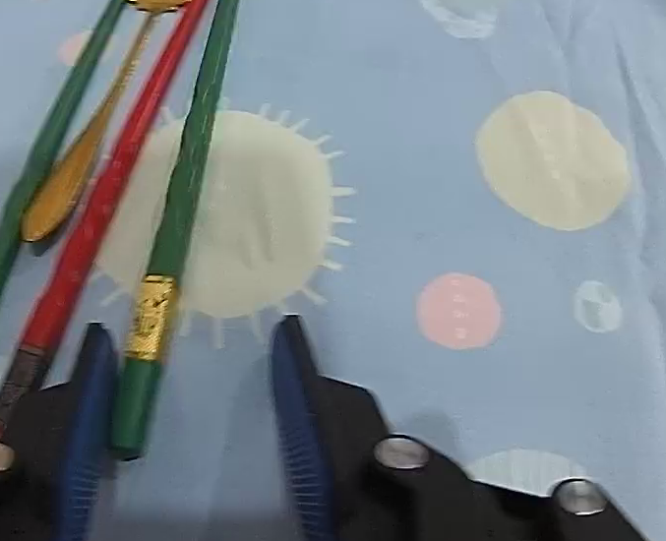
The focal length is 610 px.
Depth to the point at 334,319, please. Give it in metres.
0.134 m.

Depth to the point at 4,418, please. Give it in metres.
0.113 m.

Depth to the point at 107,378, please. Give it in metres.
0.110 m.

Depth to the point at 56,103, please. Give it in metres.
0.159 m.

Depth to the point at 629,176, please. Give it in metres.
0.158 m.

